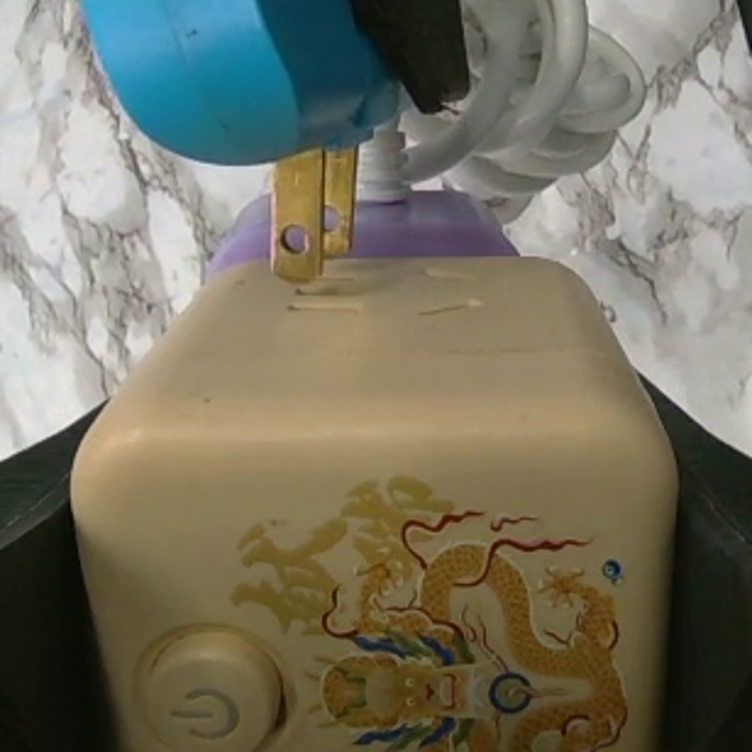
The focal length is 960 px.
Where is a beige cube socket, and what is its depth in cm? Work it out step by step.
Position in the image: (374, 501)
Edge pixels: (81, 545), (670, 545)
Span in pixels = 670 - 81 = 589 px
Physical span ≈ 5.4 cm
Distance from the camera = focal length * physical span / span in pixels = 960 * 5.4 / 589 = 8.8 cm
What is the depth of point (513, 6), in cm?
15.5
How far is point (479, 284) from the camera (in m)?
0.121
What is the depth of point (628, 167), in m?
0.414
